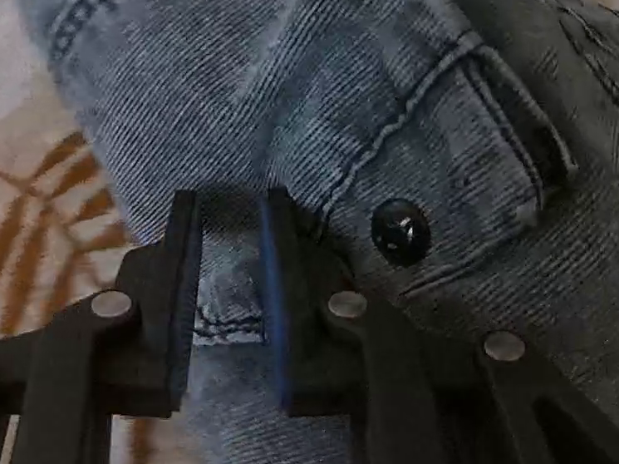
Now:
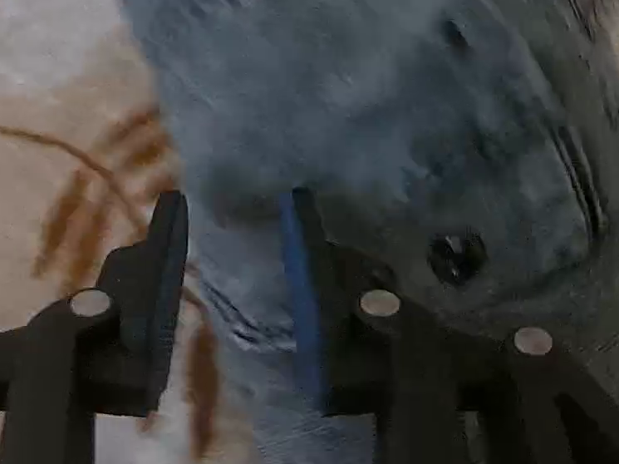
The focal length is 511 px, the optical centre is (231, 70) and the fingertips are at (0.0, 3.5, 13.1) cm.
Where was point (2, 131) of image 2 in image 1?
out of view
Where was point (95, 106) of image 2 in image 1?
[33, 134]
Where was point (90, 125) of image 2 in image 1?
[28, 153]
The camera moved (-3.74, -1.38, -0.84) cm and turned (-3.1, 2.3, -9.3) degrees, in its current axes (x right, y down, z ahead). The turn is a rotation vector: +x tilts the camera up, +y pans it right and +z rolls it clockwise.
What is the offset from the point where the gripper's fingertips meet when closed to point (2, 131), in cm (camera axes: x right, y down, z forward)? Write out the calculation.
Match in image 1: out of view, so can't triangulate
Depth by eye ~ 19.5 cm
Right of the camera ~ -9.5 cm
Down from the camera ~ 2.5 cm
From the fingertips = (right, down, depth) - fingertips = (-9.5, 2.5, 19.5) - (0.0, 3.5, 13.1) = (-9.5, -1.0, 6.4) cm
Is that point where the fingertips would close? no
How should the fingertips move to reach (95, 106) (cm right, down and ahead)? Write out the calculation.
Match in image 1: (33, 134)
Lens distortion: too large to triangulate
Depth by eye ~ 20.9 cm
Right of the camera = (x - centre x) * depth / focal length = (95 - 231) * 20.9 / 511 = -5.6 cm
Down from the camera = (y - centre y) * depth / focal length = (106 - 70) * 20.9 / 511 = 1.5 cm
From the fingertips = (right, down, depth) - fingertips = (-5.6, 1.5, 20.9) - (0.0, 3.5, 13.1) = (-5.6, -2.0, 7.8) cm
Is that point where the fingertips would close? no
